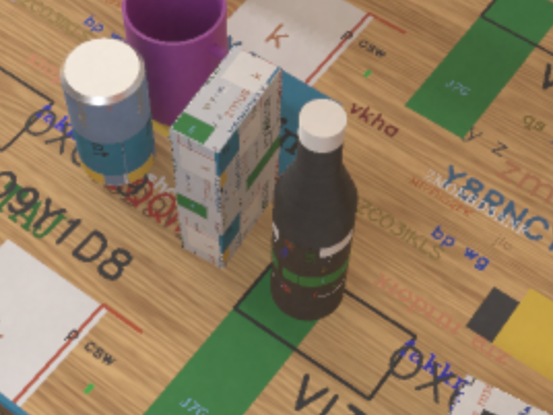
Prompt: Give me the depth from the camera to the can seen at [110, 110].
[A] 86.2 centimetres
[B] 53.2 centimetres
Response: A

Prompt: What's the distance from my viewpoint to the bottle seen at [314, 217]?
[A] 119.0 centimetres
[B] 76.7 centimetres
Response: B

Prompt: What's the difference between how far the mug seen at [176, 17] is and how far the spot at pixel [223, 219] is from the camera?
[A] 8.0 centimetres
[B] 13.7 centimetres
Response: B

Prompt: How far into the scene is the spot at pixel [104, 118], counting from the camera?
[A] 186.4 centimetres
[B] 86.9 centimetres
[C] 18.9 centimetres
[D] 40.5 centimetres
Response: B

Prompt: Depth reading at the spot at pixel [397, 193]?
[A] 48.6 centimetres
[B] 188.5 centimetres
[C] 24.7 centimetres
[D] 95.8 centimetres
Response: D

